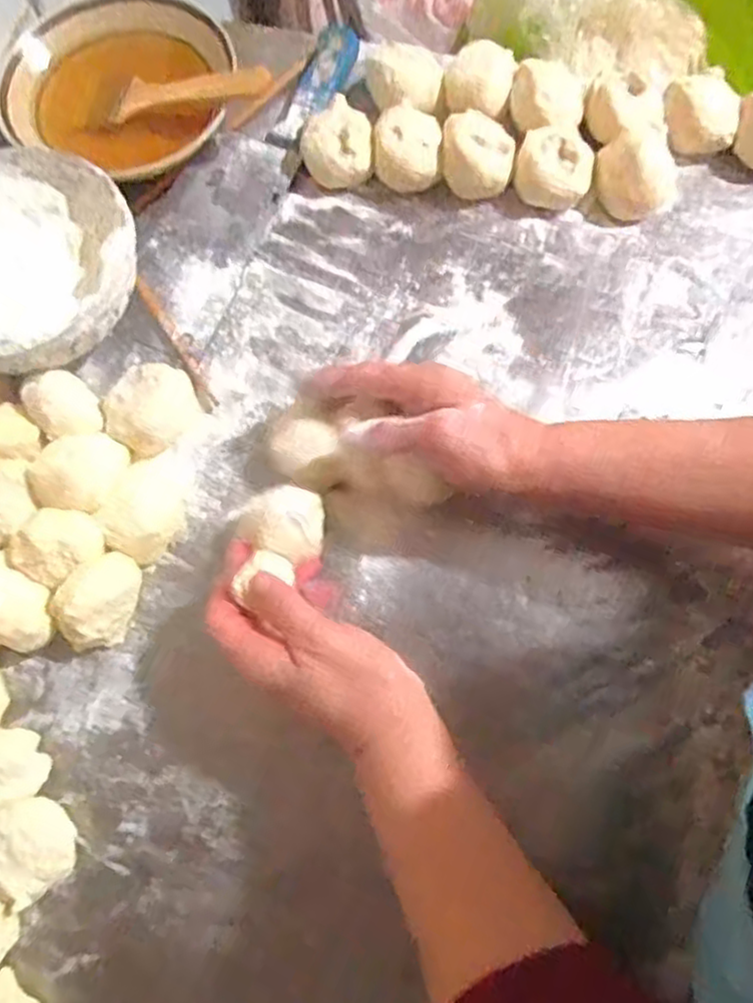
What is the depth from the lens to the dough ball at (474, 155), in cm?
50.5
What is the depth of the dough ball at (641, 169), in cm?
49.4
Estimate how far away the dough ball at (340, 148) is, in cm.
50.9
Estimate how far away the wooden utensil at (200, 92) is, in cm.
49.7
